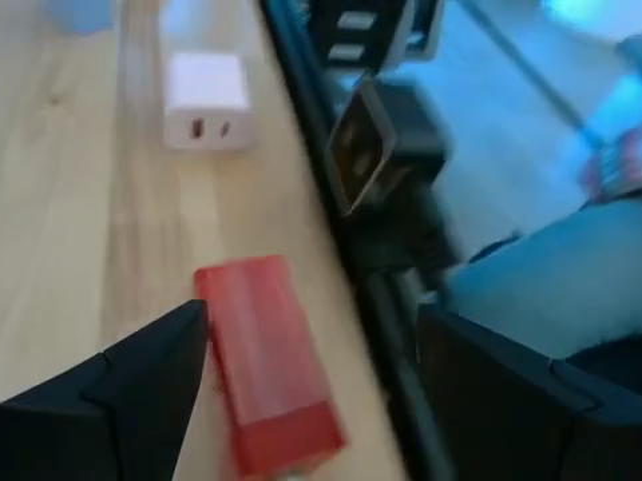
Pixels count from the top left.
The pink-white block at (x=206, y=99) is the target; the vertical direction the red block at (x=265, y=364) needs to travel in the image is up.
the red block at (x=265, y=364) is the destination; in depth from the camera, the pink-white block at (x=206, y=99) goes closer
